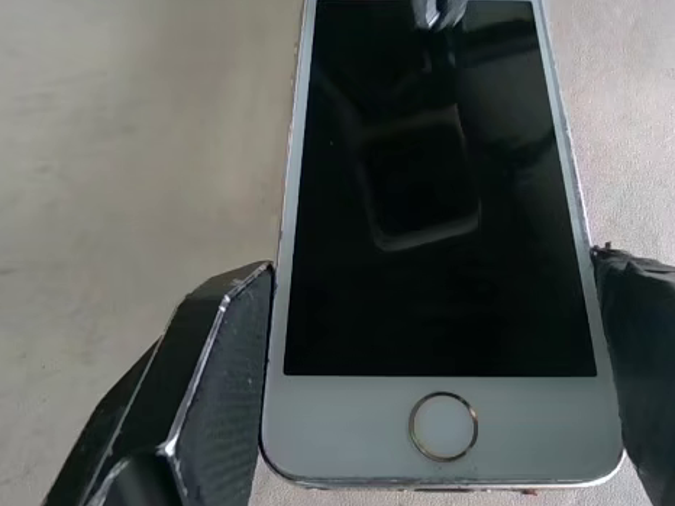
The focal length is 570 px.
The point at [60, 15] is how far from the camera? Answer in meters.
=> Roughly 0.138 m.
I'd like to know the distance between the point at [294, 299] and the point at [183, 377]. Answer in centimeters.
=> Roughly 3.3 cm.
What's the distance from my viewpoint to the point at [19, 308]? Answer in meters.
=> Roughly 0.119 m.
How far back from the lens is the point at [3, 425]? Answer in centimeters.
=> Roughly 11.3 cm.
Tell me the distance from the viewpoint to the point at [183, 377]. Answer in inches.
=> Roughly 2.6 in.
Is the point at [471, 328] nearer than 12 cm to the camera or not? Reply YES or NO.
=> YES.
